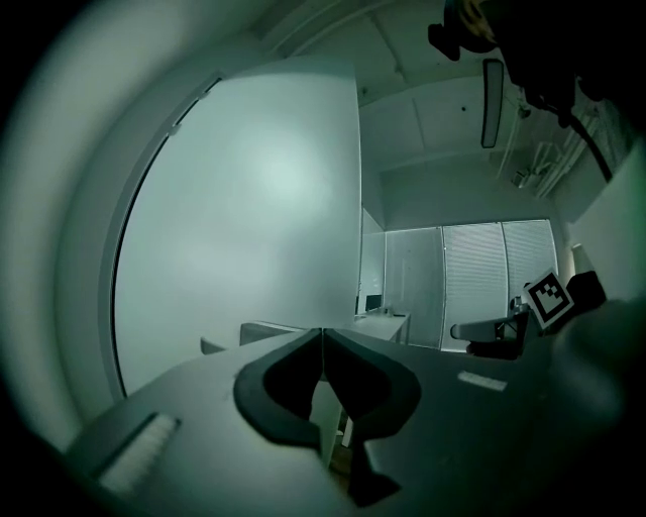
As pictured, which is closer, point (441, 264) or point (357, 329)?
point (357, 329)

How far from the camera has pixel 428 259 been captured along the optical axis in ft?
8.162

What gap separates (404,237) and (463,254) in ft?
3.815

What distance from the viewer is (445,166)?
2220mm

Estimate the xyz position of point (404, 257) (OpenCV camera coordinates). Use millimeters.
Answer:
(1574, 44, 2763)

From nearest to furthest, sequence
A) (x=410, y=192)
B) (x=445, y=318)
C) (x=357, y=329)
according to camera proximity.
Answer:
(x=357, y=329) < (x=445, y=318) < (x=410, y=192)

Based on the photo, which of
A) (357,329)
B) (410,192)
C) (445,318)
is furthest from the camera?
(410,192)

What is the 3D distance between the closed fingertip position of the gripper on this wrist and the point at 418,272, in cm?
301.2

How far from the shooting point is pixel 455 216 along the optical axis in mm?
2168

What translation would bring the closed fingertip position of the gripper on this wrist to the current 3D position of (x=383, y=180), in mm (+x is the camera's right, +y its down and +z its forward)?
(1270, -1676, 2841)

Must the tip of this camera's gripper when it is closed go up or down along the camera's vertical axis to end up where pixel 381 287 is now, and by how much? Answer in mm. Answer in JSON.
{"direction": "down", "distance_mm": 540}

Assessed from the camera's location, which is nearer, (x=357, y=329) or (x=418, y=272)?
(x=357, y=329)

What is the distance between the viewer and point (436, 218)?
92.90 inches

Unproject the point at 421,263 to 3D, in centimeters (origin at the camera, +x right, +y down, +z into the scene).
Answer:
(182.6, 13.7, 255.4)

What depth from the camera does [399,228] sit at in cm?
279.8

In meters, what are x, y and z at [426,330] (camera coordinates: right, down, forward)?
(1.823, 1.330, 2.236)

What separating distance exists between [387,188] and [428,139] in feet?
4.039

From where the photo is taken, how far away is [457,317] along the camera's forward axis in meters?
1.975

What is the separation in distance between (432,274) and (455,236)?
32.64 inches

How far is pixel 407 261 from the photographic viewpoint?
8.911 feet

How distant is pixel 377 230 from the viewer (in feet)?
8.585

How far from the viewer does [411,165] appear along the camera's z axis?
2608mm

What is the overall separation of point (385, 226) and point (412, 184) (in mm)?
1024

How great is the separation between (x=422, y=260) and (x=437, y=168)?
184.7 cm

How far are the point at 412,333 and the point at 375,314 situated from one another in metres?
1.211

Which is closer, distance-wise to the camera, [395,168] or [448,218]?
[448,218]
